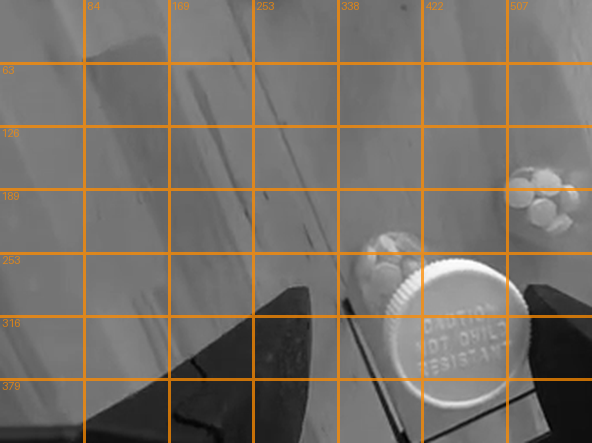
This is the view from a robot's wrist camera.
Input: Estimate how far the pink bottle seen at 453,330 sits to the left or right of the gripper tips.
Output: Right by 0.3cm
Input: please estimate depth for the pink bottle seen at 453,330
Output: 9.8cm
